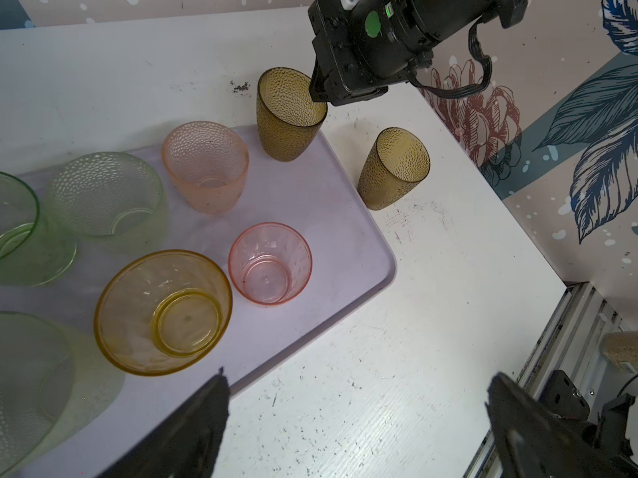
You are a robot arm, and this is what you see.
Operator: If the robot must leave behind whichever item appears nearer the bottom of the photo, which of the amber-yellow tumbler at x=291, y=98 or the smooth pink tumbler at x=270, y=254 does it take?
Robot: the amber-yellow tumbler
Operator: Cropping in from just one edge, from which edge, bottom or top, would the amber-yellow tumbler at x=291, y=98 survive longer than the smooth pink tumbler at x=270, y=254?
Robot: bottom
